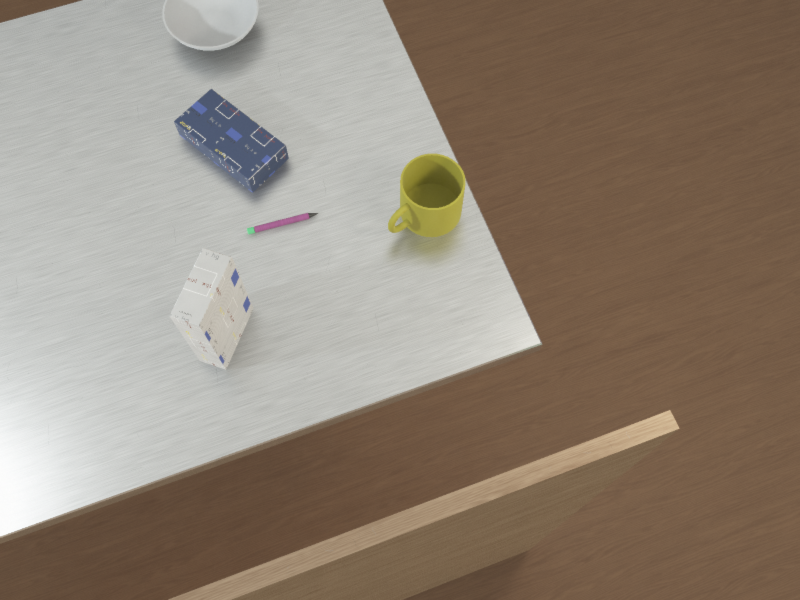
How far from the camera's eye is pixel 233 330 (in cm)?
112.0

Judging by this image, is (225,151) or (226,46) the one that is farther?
(226,46)

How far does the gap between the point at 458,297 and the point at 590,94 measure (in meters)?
1.28

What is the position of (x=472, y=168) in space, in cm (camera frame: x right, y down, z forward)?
(18.7, -33.9, 217.4)

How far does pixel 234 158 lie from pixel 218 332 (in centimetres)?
29.8

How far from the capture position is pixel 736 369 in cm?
196.3

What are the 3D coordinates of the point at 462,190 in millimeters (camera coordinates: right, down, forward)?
(86, -151, 1158)

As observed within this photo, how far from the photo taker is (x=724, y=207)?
2130 millimetres

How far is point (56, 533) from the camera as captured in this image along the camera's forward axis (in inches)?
71.60

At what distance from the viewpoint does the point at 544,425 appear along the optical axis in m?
1.91

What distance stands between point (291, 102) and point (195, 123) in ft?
0.51

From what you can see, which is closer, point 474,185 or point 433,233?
point 433,233

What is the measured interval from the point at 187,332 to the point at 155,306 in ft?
0.55

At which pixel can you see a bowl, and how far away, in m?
[209, 21], 1.369 m

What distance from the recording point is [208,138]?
1.24 meters

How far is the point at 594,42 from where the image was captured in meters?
2.33

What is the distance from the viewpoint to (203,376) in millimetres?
1139

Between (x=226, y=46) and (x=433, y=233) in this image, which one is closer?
(x=433, y=233)
